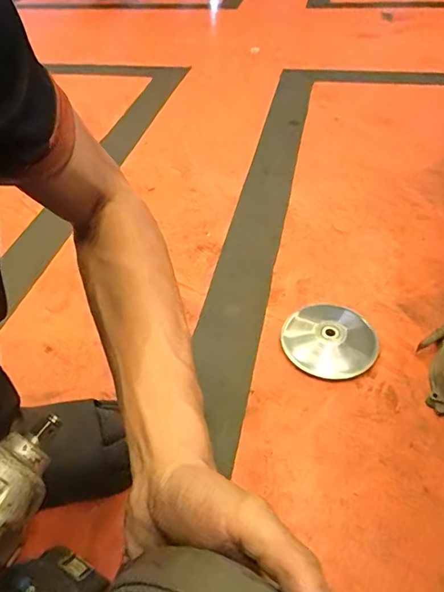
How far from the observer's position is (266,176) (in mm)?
996

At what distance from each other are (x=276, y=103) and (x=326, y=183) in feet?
1.181

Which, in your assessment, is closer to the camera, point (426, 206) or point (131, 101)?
point (426, 206)

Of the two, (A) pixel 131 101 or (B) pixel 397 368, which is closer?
(B) pixel 397 368

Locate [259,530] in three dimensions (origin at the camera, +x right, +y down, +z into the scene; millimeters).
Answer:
(17, 105, 197)

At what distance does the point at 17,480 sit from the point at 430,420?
471 millimetres

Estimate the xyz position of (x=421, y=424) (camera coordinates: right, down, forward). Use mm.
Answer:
(245, 158, 541)

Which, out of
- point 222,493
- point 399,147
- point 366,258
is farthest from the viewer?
point 399,147

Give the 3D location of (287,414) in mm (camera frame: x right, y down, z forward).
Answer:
(84, 152, 566)

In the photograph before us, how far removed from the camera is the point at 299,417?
22.13 inches

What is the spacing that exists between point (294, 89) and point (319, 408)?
991 millimetres

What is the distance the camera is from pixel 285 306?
2.262ft

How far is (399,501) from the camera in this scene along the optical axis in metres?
0.479

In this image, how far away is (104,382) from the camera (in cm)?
61.0

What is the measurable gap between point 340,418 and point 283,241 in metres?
0.352

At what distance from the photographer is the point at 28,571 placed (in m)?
0.382

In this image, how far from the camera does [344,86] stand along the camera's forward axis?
123.4 cm

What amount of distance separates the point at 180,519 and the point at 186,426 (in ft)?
0.181

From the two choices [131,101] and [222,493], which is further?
[131,101]

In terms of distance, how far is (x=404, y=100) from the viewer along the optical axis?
1.197m

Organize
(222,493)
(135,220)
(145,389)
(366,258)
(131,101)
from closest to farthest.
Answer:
(222,493), (145,389), (135,220), (366,258), (131,101)

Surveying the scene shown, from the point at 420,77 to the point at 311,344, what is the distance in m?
1.075

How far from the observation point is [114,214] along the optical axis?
34.8cm
